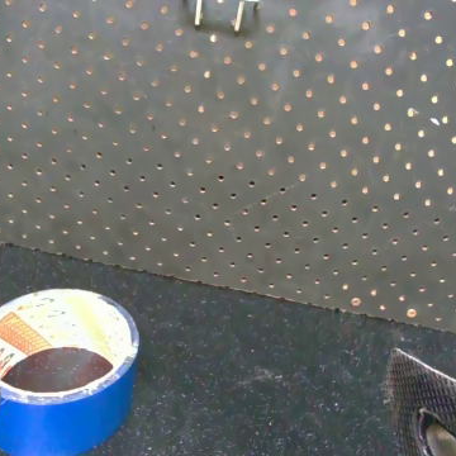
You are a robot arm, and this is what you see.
Input: Which side would I find the blue tape roll at pixel column 48, row 423 on relative to my fingers, left or right?
Output: left
Input: Relative to the gripper, how far over to the left or right is the pegboard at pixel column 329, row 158?
Output: right by 0.104 m
Input: Along the tool's pointing axis, how far past the tip is the blue tape roll at pixel column 48, row 423?
Output: 0.066 m
Input: What's the forward offset of the pegboard from the fingertips along the tool axis?
Output: 0.241 m
